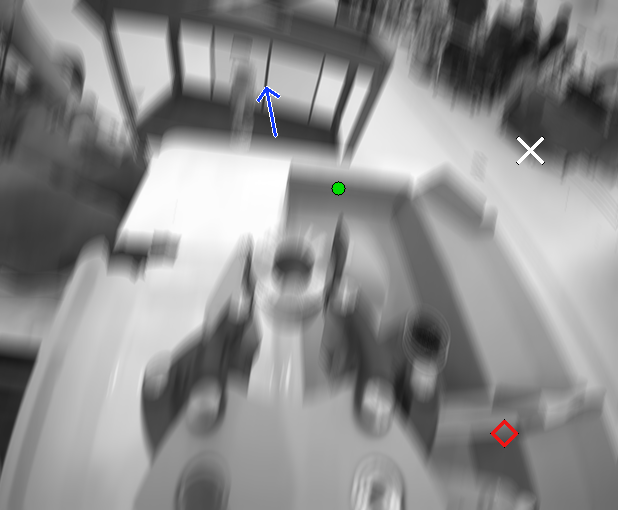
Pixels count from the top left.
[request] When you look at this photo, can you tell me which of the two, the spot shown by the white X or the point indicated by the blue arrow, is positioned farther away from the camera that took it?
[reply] the spot shown by the white X
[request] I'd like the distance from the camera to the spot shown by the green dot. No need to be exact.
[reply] 39 cm
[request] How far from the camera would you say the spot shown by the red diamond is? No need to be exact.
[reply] 21 cm
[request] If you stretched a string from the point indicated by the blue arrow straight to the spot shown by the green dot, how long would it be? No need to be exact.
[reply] 169 cm
